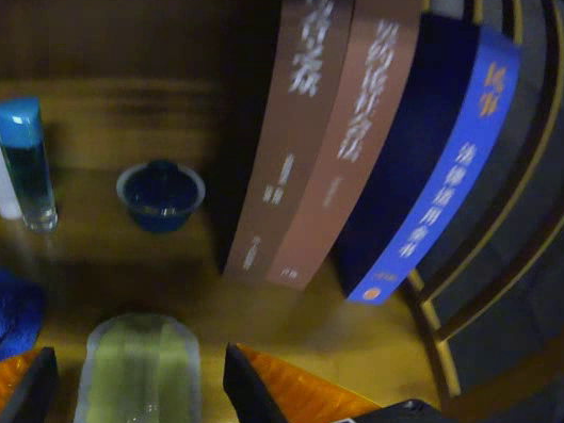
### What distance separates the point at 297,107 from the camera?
I'd estimate 18.5 cm.

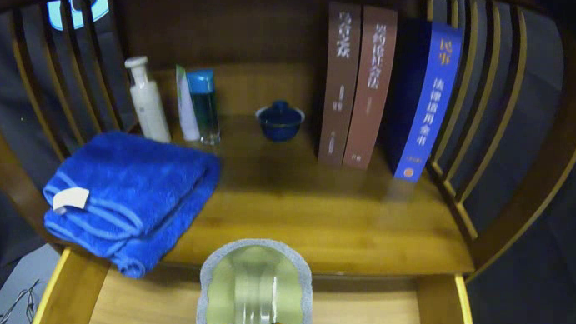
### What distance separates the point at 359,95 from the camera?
I'd estimate 32.2 cm.

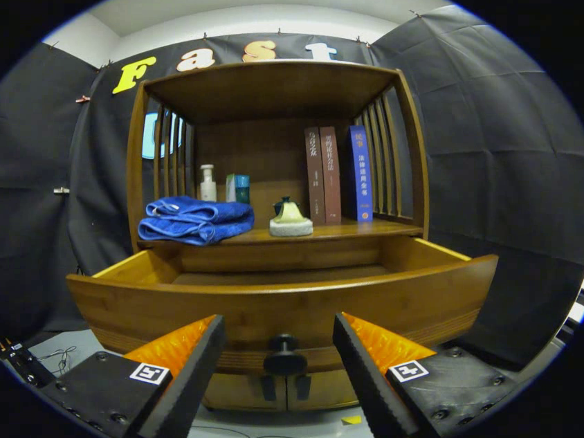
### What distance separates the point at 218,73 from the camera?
I'd estimate 33.9 cm.

